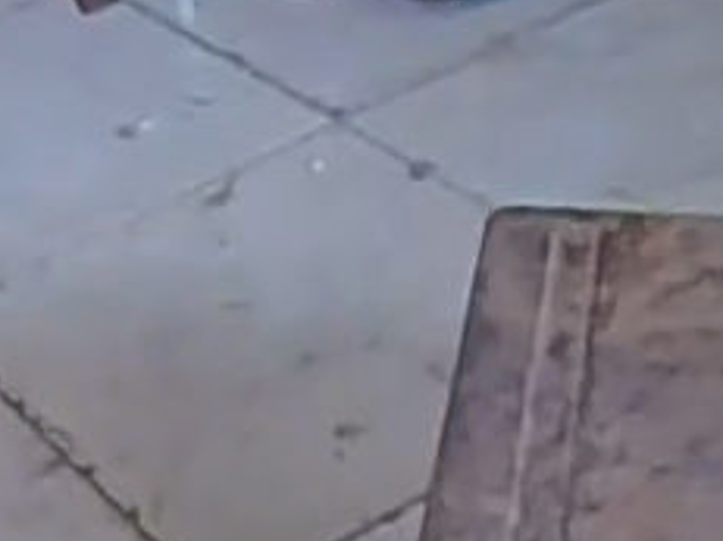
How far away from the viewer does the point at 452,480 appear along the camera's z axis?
524 mm

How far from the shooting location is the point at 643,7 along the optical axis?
124.5 cm

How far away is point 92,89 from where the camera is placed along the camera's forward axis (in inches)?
46.49

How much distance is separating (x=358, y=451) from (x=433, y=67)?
36.7 cm

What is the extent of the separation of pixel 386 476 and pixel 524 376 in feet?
1.08

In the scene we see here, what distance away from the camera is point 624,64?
3.902ft

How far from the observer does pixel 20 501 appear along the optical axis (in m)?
0.89

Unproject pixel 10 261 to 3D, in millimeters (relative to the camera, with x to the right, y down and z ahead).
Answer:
(-200, -5, 1049)

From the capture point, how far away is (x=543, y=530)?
0.51 metres

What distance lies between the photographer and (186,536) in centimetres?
86.9

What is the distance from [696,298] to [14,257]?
56.0 cm

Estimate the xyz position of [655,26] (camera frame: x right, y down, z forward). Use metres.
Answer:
(0.191, -0.160, 1.226)

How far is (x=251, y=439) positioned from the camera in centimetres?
90.9

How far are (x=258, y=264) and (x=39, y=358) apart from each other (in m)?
0.14

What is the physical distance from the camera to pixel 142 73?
3.930 feet

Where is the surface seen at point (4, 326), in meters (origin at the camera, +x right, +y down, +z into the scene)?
(-0.190, 0.031, 0.983)
